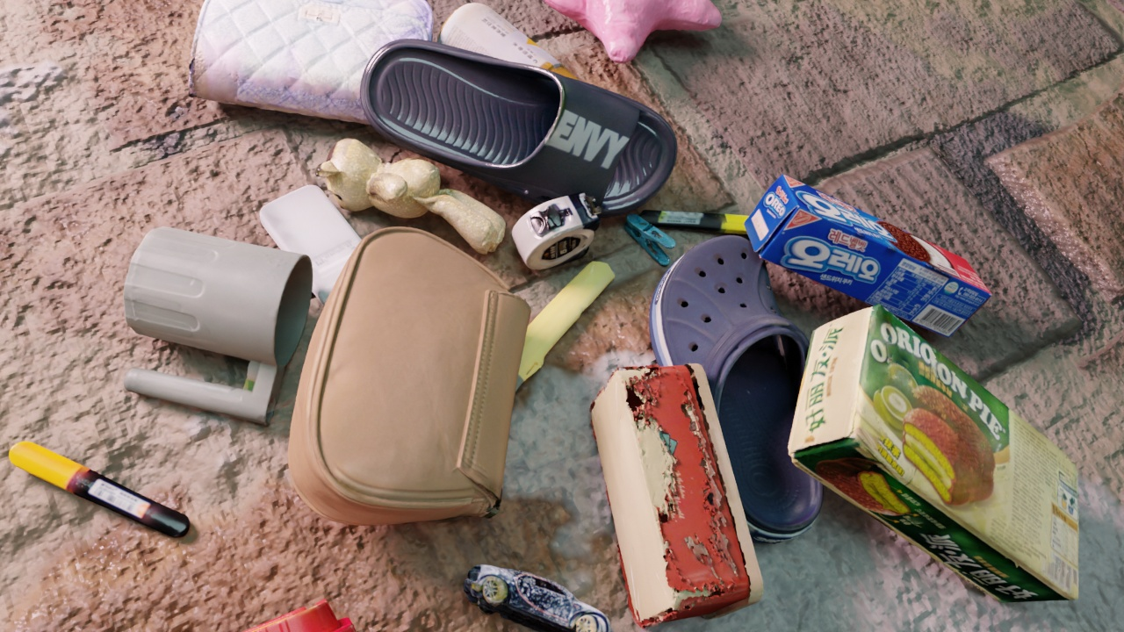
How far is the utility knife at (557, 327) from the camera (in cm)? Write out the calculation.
Edges: (610, 267), (517, 382)
Real size parallel to the image plane ~ 11.9 cm
Size in pixels = sqrt((610 - 517)**2 + (382 - 267)**2) = 148 px
Focal length ~ 810 px
Distance = focal length * real size / size in pixels = 810 * 11.9 / 148 = 65.1 cm
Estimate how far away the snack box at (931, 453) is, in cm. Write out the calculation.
Edges: (806, 365), (1078, 554)
Real size parallel to the image plane ~ 24.0 cm
Size in pixels = sqrt((1078 - 806)**2 + (554 - 365)**2) = 331 px
Distance = focal length * real size / size in pixels = 810 * 24.0 / 331 = 58.7 cm
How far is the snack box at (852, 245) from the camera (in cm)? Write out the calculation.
Edges: (754, 207), (977, 310)
Real size parallel to the image plane ~ 20.7 cm
Size in pixels = sqrt((977 - 754)**2 + (310 - 207)**2) = 246 px
Distance = focal length * real size / size in pixels = 810 * 20.7 / 246 = 68.2 cm
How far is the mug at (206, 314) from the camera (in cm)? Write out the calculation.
Edges: (123, 284), (304, 328)
Real size parallel to the image plane ~ 13.1 cm
Size in pixels = sqrt((304 - 123)**2 + (328 - 284)**2) = 186 px
Distance = focal length * real size / size in pixels = 810 * 13.1 / 186 = 57.0 cm
